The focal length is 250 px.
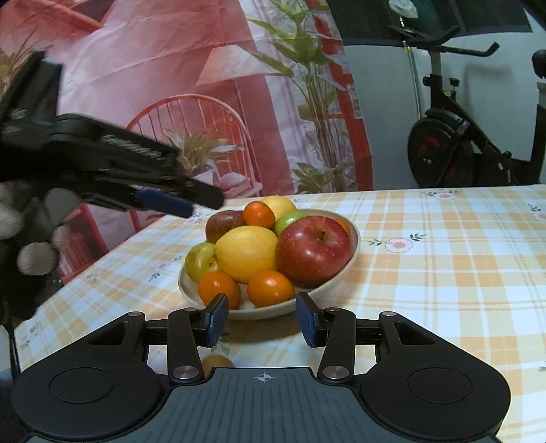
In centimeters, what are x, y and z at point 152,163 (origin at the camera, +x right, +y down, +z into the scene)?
(-6.2, -4.3, 13.3)

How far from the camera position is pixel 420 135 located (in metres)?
1.07

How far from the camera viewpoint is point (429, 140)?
3.330ft

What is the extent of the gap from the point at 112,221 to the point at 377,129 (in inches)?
56.11

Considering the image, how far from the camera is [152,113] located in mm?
618

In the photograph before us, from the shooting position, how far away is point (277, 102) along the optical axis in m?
0.76

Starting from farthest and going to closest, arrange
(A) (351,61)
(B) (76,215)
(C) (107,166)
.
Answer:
(A) (351,61), (B) (76,215), (C) (107,166)

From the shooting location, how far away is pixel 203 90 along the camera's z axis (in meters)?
0.65

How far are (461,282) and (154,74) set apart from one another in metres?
0.81

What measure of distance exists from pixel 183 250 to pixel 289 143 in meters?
0.59

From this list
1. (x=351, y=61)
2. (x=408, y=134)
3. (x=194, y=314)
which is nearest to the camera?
(x=194, y=314)

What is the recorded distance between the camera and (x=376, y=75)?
115.1cm

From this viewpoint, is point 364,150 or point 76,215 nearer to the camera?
point 76,215

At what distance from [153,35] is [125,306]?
747 millimetres

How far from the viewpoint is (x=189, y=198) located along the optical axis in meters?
0.18

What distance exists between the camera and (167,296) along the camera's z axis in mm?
286

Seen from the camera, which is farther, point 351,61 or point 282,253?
point 351,61

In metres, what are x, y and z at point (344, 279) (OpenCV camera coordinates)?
(0.078, 0.039, 0.230)

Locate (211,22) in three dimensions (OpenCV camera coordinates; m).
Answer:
(-0.158, -0.680, 0.575)

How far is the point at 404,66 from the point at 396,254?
5.173 feet

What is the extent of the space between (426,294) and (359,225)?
0.504ft

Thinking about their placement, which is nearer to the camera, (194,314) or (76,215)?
(194,314)

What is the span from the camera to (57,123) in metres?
0.10
